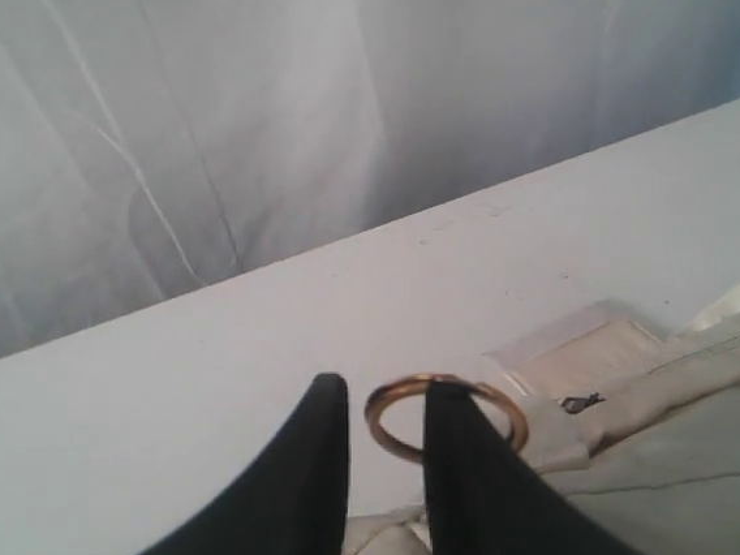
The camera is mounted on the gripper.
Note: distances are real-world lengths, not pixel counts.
### How far are the spot at pixel (658,194) and the spot at pixel (736,5) from each other?
It's about 23.6cm.

### At what distance from the camera does the spot at pixel (515,392) appear?
Depth: 43.4cm.

### At what distance from the camera does the spot at pixel (658,194) appear?
That's 57.6cm.

### If I'm looking through this camera, how far away is the spot at pixel (128,288)?
Estimated at 58.8cm.

### In this picture, how far from the camera is the spot at pixel (356,274)?
Approximately 54.4cm.

